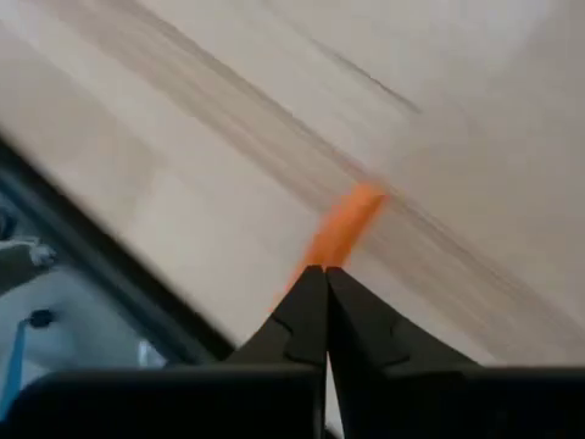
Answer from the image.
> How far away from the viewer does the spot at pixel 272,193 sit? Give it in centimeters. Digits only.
15.4
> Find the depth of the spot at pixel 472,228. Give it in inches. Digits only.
5.2
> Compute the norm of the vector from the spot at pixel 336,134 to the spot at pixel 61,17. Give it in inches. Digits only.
5.4
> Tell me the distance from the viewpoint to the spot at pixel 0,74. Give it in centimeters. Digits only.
19.0
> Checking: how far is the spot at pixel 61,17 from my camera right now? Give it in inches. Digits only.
6.8
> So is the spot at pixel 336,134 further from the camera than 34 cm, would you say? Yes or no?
No
